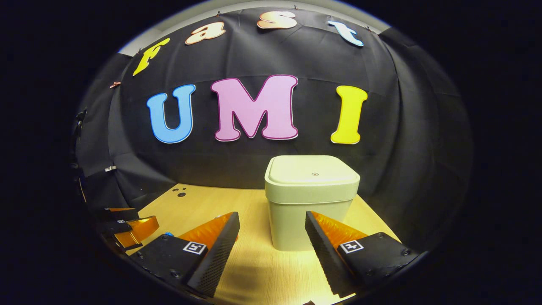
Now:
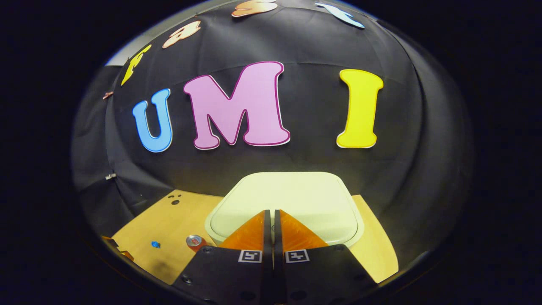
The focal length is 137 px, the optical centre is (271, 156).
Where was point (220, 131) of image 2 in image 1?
[242, 126]
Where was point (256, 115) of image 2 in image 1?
[274, 115]
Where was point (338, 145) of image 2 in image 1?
[332, 141]
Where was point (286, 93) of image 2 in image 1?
[297, 101]
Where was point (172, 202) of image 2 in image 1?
[178, 195]
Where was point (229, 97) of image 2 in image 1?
[254, 99]
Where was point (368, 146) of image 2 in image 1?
[354, 143]
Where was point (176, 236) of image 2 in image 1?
[191, 225]
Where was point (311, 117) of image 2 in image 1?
[314, 119]
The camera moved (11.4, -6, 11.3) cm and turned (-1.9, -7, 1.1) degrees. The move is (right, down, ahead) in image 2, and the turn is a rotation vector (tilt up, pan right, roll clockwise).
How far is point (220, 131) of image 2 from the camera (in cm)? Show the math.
Same point in image 1: (242, 126)
Lens distortion: too large to triangulate
Depth by eye ≈ 43.3 cm
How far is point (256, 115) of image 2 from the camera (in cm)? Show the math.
Same point in image 1: (274, 115)
Lens distortion: too large to triangulate
Depth by eye ≈ 39.3 cm
